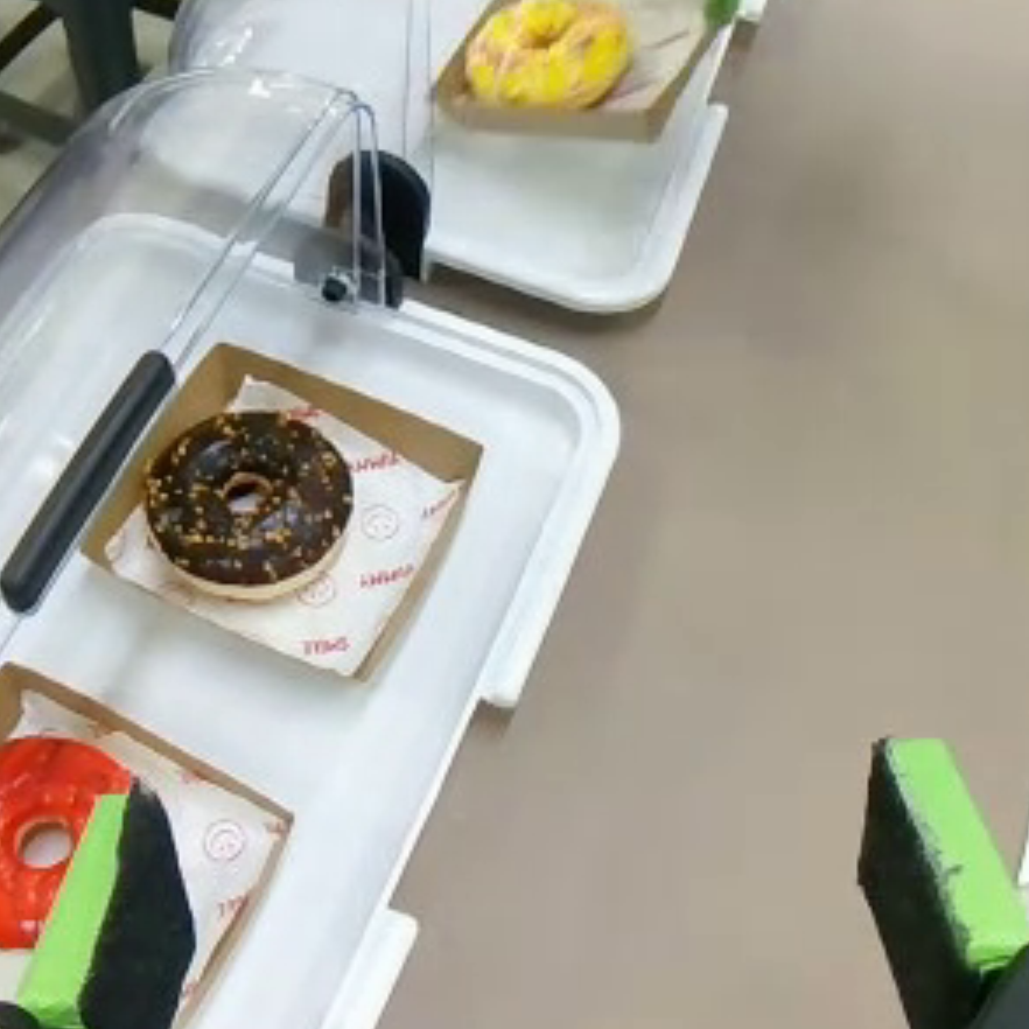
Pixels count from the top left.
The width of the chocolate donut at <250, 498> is 93 millimeters.
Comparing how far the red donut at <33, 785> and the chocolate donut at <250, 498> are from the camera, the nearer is the red donut.
